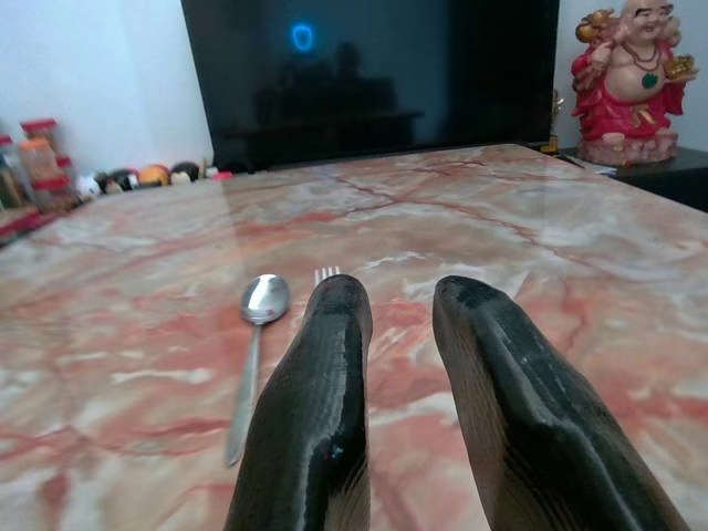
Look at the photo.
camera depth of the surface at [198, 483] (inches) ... 8.7
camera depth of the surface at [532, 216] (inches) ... 20.2
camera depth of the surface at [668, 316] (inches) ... 11.9
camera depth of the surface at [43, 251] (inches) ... 24.3
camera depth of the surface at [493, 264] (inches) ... 16.0
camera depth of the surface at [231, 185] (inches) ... 33.9
